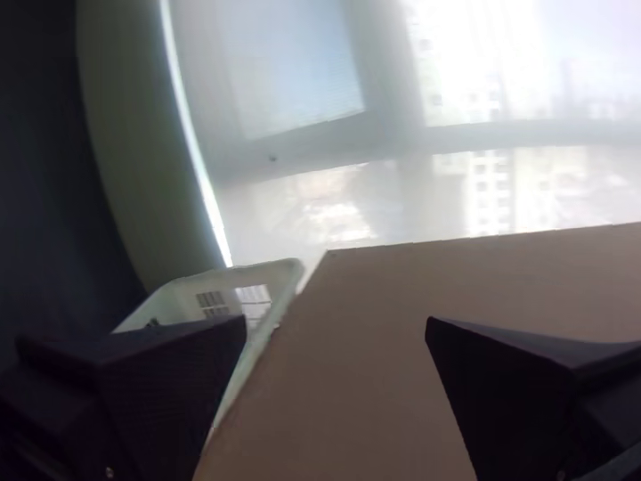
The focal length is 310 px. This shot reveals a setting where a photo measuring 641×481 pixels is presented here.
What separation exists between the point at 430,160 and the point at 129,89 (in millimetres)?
949

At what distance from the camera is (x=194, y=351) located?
7.3 centimetres

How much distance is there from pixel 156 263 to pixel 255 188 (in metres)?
0.57

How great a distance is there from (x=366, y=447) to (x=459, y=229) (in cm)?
56.5

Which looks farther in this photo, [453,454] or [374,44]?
[374,44]

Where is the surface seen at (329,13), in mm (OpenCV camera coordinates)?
(14, -506, 550)

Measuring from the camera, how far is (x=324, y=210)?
2.457 ft

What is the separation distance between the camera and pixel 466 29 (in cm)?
48.1

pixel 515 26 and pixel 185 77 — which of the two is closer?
pixel 515 26

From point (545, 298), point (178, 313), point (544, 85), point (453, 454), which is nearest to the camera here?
point (453, 454)

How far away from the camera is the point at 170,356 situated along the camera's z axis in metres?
0.06

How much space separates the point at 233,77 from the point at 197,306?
0.57m

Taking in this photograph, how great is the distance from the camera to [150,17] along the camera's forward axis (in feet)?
2.16

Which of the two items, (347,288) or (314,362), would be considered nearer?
(314,362)

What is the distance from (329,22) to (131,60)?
67.8cm

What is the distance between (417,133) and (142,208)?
916mm

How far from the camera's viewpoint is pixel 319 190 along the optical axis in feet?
2.40

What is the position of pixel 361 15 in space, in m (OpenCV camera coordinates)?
(0.082, -0.490, 0.535)

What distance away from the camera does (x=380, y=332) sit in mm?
364

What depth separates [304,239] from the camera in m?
0.80

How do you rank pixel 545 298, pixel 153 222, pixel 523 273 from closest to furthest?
pixel 545 298 → pixel 523 273 → pixel 153 222

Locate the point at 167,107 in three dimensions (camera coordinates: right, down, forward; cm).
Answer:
(-45.5, -39.4, 77.0)

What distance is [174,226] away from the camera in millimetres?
938
